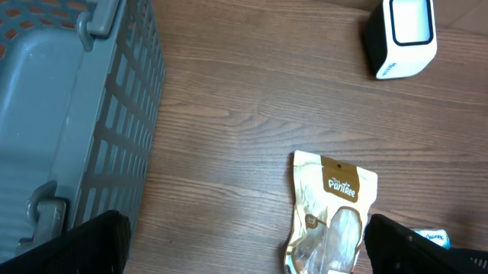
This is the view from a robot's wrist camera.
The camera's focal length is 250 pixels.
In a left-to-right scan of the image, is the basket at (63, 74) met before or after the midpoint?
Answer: Before.
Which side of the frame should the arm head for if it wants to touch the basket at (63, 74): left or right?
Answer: Left.
